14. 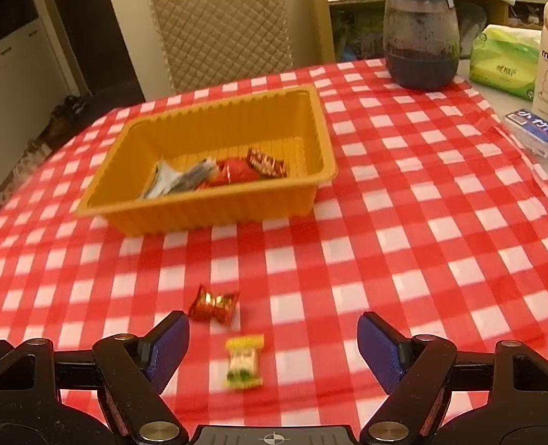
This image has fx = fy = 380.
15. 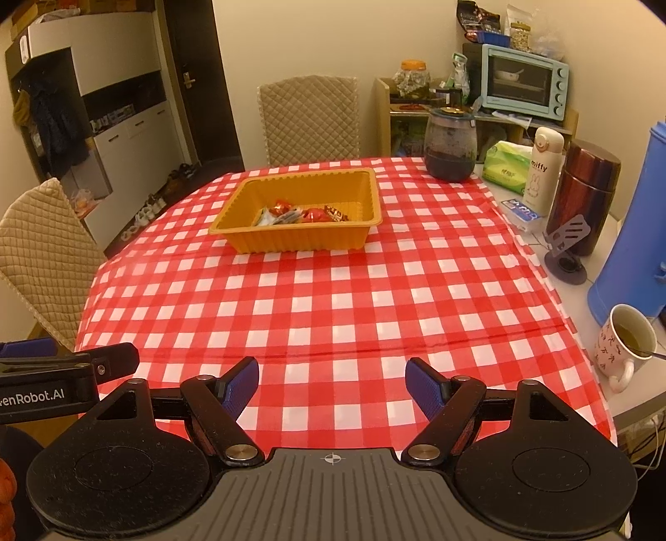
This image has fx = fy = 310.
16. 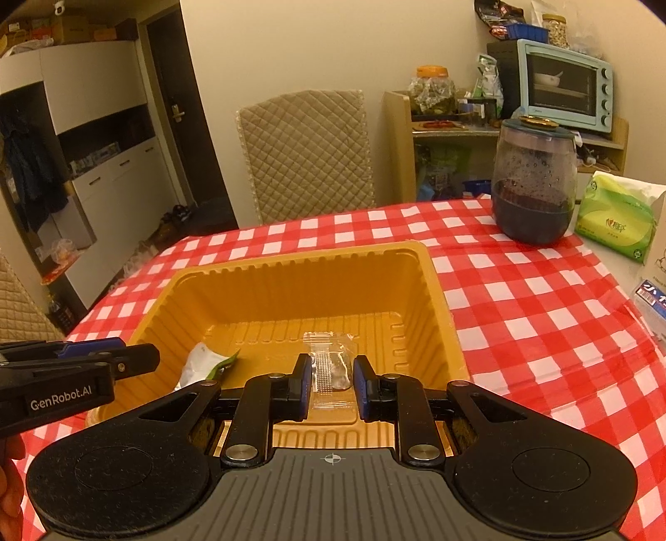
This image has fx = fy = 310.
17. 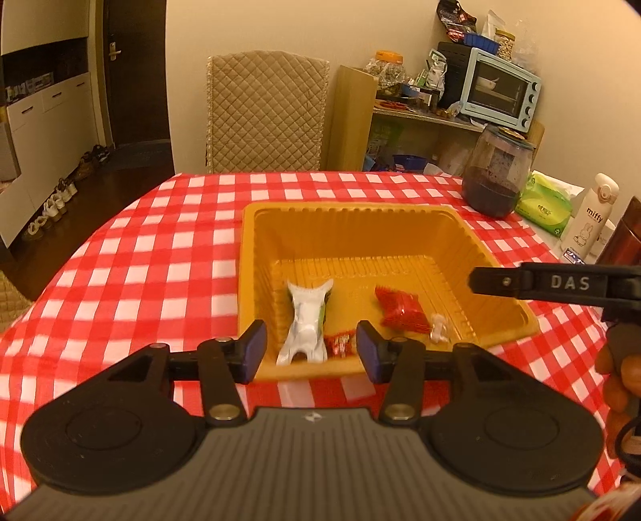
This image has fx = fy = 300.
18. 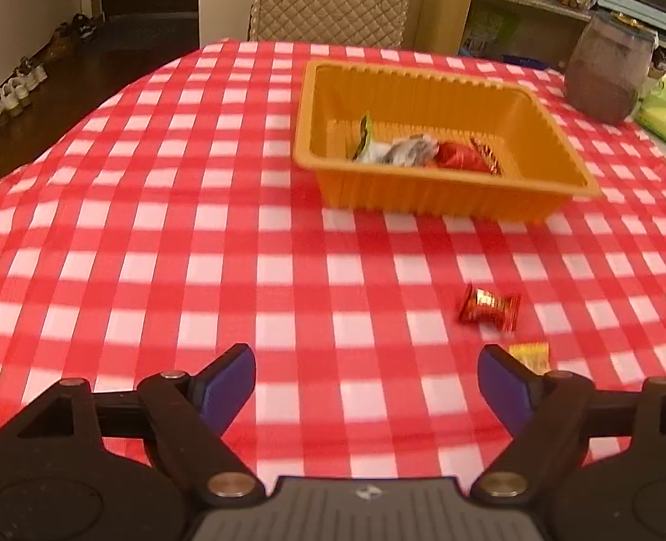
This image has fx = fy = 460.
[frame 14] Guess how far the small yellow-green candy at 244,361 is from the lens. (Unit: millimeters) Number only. 290
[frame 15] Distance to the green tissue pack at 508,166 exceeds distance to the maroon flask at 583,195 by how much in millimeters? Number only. 225
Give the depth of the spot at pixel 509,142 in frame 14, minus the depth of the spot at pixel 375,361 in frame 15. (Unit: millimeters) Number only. 78
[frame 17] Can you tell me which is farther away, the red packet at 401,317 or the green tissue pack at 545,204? green tissue pack
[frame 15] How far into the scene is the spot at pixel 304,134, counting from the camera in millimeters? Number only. 1252
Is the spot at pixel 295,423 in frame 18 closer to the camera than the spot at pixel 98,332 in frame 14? yep
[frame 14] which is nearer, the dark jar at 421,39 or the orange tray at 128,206 orange tray
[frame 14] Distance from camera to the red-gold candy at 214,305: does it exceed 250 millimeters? yep
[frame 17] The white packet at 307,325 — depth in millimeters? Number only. 260
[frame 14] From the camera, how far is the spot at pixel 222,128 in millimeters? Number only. 523
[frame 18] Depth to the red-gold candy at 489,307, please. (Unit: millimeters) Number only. 332
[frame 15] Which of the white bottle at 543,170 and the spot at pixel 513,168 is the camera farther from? spot at pixel 513,168
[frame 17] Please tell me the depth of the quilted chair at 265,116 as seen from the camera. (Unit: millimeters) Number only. 981
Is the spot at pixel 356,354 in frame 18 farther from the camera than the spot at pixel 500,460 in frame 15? yep
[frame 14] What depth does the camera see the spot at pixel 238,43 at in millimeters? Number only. 1182
